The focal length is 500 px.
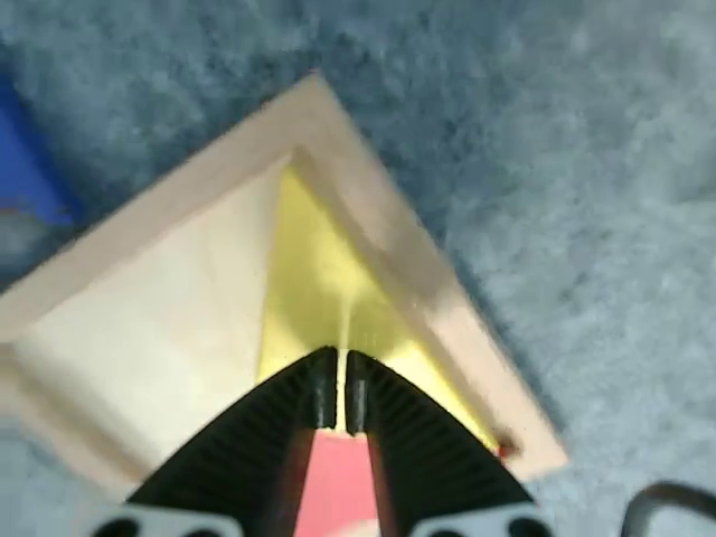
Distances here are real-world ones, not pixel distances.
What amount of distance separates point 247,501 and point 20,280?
0.091 meters

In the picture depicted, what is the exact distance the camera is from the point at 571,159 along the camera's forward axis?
0.111 meters

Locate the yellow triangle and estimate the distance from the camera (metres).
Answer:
[319,295], 0.118 metres

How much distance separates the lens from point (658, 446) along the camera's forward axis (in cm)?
14.6

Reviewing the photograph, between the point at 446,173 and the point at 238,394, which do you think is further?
the point at 238,394

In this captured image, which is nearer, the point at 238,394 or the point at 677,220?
the point at 677,220

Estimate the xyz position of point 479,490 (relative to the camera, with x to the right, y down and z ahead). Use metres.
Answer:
(0.018, 0.036, 0.083)

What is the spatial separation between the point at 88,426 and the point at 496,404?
0.113 meters

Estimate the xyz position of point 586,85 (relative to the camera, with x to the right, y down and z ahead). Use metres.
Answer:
(0.044, -0.038, 0.105)

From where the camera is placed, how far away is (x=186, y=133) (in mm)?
111

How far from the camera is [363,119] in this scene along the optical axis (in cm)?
10.8

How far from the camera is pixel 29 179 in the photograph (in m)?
0.106

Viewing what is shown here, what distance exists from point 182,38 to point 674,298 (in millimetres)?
127

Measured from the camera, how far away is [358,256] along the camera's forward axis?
0.113 meters

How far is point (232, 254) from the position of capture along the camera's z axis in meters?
0.120

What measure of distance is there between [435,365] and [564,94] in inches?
2.66

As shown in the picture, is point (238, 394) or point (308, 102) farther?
point (238, 394)

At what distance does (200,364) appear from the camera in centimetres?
13.4
